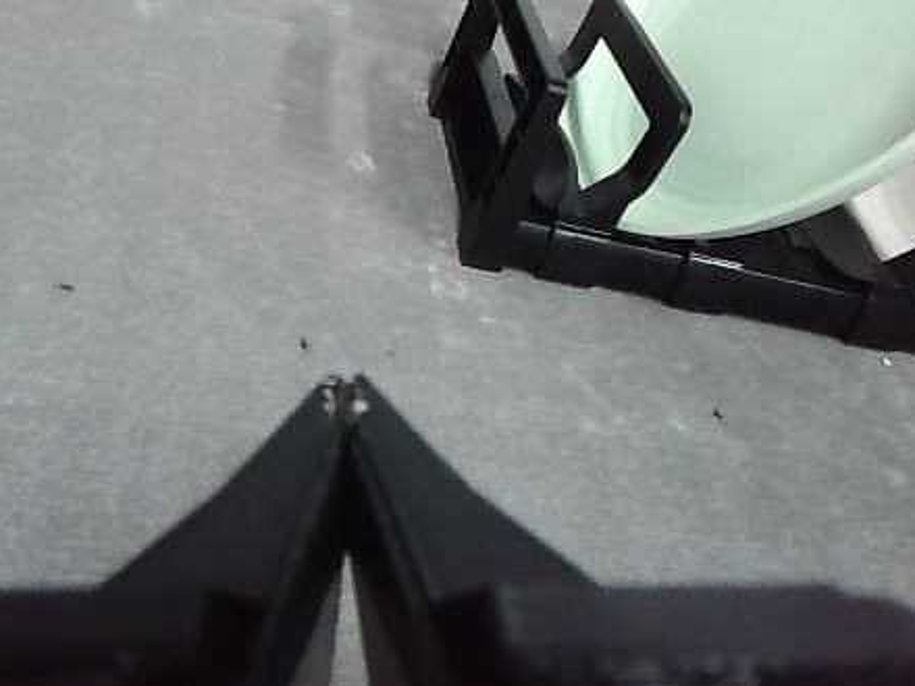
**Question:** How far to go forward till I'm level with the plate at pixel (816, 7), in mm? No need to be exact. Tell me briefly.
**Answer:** 269 millimetres.

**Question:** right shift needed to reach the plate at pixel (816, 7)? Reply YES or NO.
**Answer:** YES

